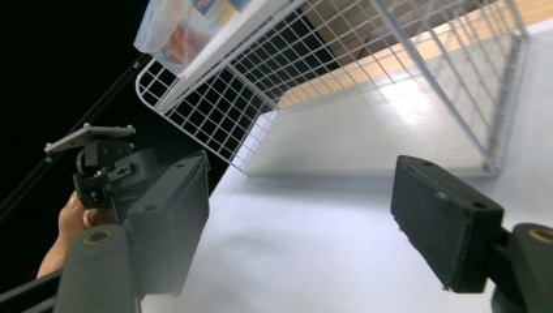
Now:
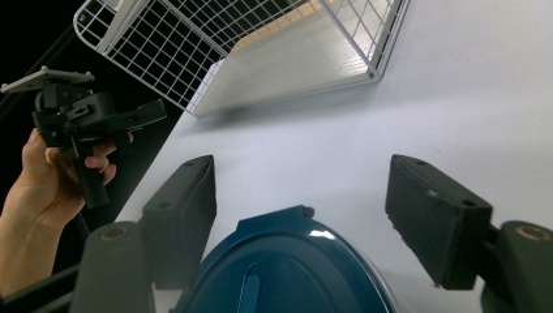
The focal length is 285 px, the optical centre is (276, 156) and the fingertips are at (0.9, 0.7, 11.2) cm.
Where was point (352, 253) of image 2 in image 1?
out of view
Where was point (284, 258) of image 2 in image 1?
out of view
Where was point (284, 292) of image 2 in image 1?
out of view
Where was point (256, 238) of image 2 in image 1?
out of view
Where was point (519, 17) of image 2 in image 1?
out of view
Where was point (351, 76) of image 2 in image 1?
[456, 165]
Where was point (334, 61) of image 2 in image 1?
[426, 142]
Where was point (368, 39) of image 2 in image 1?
[473, 119]
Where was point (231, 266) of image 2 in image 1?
out of view
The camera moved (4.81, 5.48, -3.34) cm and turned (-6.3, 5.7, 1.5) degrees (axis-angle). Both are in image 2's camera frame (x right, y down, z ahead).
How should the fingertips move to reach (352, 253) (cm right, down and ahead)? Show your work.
Same point in image 1: out of view, so can't triangulate
Estimated depth ≈ 11.9 cm
Right of the camera = (x - centre x) · depth / focal length = (352 - 276) · 11.9 / 285 = 3.2 cm
Down from the camera = (y - centre y) · depth / focal length = (253 - 156) · 11.9 / 285 = 4.1 cm
From the fingertips = (right, down, depth) - fingertips = (3.2, 4.1, 11.9) - (0.9, 0.7, 11.2) = (2.3, 3.4, 0.7) cm
If I closed now, would that point be between the fingertips? no
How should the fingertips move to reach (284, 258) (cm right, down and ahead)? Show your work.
Same point in image 1: out of view, so can't triangulate
Estimated depth ≈ 13.9 cm
Right of the camera = (x - centre x) · depth / focal length = (284 - 276) · 13.9 / 285 = 0.4 cm
Down from the camera = (y - centre y) · depth / focal length = (258 - 156) · 13.9 / 285 = 5.0 cm
From the fingertips = (right, down, depth) - fingertips = (0.4, 5.0, 13.9) - (0.9, 0.7, 11.2) = (-0.5, 4.3, 2.7) cm
If I closed now, would that point be between the fingertips? no
